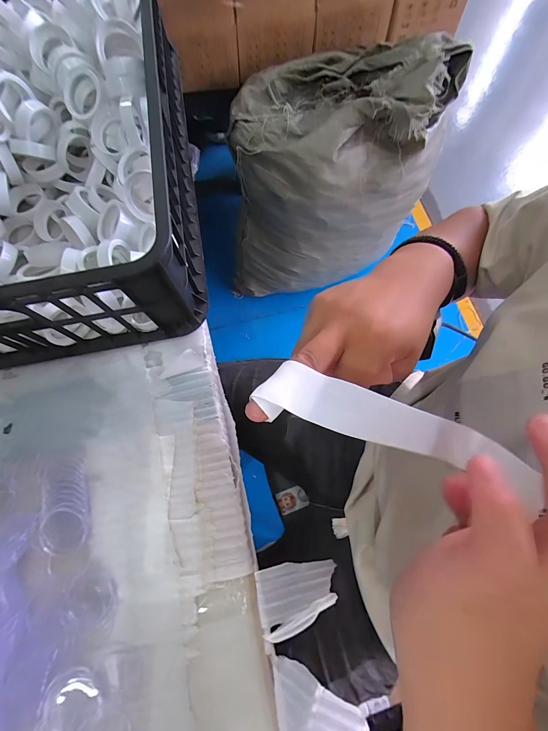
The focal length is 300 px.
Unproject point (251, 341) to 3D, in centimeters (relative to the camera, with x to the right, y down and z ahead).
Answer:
(-8.9, -9.4, 119.3)

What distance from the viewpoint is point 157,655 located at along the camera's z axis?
272 mm

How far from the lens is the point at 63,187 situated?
1.342ft

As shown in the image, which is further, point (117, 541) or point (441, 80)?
point (441, 80)

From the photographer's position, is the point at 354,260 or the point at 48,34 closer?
the point at 48,34

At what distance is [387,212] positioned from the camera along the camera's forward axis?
2.661 ft

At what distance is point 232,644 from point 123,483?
7.21 inches

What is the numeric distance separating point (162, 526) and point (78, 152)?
1.662 feet

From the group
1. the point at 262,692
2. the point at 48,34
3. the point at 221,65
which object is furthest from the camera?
the point at 221,65

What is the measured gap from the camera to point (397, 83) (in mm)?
655

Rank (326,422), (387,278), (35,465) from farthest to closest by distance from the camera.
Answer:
(35,465) → (387,278) → (326,422)

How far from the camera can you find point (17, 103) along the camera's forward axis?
1.224 ft

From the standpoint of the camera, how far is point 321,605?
298mm

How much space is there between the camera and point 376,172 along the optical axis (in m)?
0.73

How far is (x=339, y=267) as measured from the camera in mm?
1017

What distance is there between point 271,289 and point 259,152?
18.66 inches

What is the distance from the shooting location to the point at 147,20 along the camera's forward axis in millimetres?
332

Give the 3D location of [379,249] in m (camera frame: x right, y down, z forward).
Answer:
(0.357, -0.391, 1.008)

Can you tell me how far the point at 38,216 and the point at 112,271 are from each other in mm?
266

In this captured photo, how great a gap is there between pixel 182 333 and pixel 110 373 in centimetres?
9.6

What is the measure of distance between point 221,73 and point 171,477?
3.355ft

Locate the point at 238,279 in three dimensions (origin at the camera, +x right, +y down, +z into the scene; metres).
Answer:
(-0.138, -0.333, 1.158)

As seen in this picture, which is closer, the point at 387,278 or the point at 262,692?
the point at 387,278
